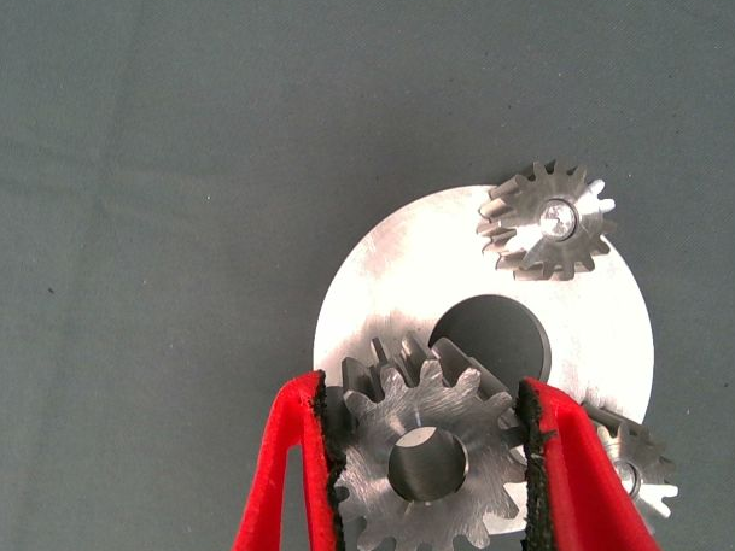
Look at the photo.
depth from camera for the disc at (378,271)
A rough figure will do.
18 cm.
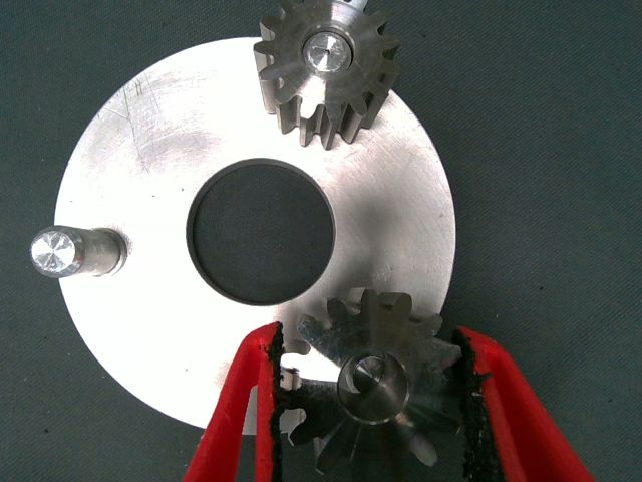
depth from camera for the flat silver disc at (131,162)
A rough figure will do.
13 cm.
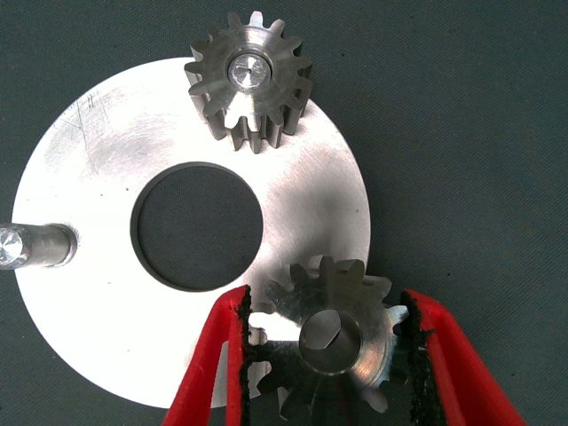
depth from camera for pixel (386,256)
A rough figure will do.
14 cm.
